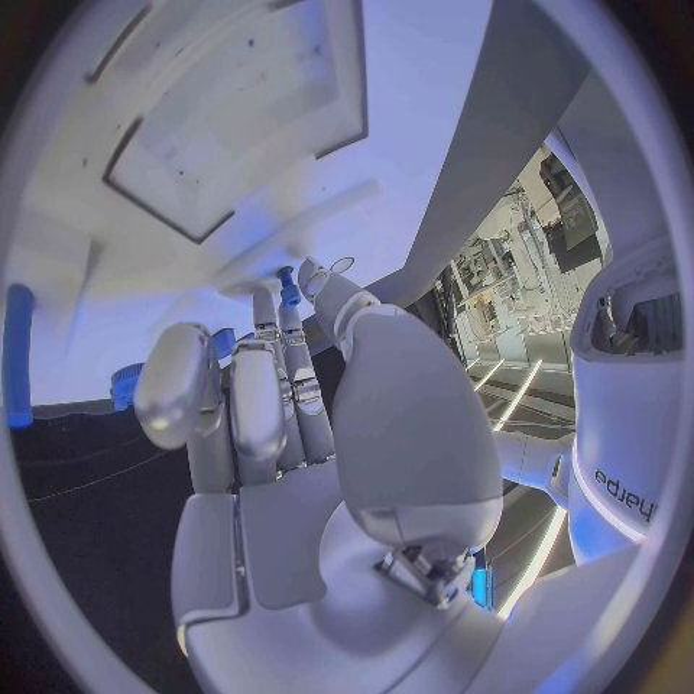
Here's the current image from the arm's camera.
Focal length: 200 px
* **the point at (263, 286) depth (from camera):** 5.3in
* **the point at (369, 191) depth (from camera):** 3.9in
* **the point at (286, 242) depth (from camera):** 4.2in
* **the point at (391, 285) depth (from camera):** 12.2in
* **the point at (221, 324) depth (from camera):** 5.9in
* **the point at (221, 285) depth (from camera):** 4.3in
